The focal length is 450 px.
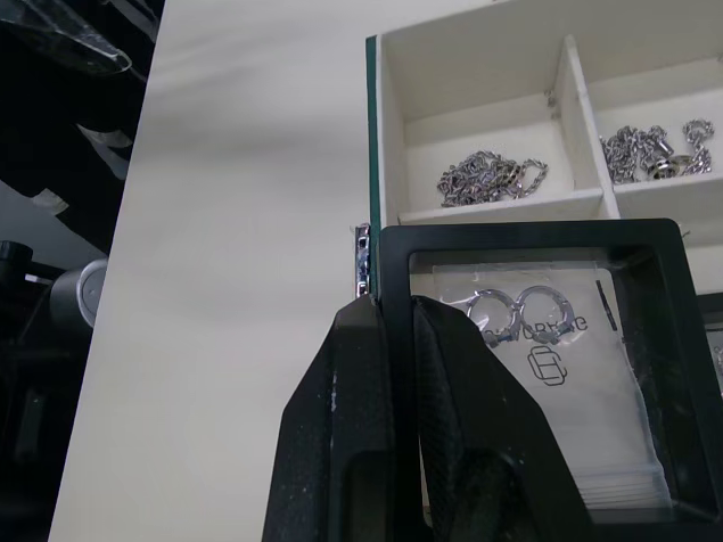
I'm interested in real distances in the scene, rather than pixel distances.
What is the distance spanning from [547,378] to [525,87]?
0.518 ft

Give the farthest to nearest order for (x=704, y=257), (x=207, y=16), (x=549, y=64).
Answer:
(x=207, y=16) > (x=549, y=64) > (x=704, y=257)

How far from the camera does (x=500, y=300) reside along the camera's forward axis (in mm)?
115

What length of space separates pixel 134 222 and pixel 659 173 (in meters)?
0.283

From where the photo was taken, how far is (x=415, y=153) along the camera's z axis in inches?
9.14

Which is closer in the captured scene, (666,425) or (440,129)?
(666,425)

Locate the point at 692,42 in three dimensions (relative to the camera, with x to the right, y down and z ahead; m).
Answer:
(0.144, -0.099, 0.191)

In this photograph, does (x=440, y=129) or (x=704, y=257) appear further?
(x=440, y=129)

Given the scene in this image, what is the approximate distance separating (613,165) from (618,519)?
15.2 cm

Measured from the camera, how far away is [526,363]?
0.373 ft

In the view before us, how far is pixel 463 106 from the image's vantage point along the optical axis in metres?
0.227

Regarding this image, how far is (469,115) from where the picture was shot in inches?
8.95

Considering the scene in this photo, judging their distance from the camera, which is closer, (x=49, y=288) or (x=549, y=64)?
(x=549, y=64)

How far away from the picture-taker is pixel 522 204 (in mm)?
171

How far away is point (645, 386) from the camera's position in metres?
0.104

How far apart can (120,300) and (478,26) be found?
236 mm

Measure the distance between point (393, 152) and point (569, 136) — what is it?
79mm

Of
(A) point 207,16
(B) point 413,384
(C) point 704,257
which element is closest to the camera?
(B) point 413,384

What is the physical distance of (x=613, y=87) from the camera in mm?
208

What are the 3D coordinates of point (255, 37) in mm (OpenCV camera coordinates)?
(-74, -163, 309)

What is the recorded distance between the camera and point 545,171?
205 mm

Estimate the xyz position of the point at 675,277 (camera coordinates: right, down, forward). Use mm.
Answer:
(71, 1, 100)

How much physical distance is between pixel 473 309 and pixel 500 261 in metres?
0.014
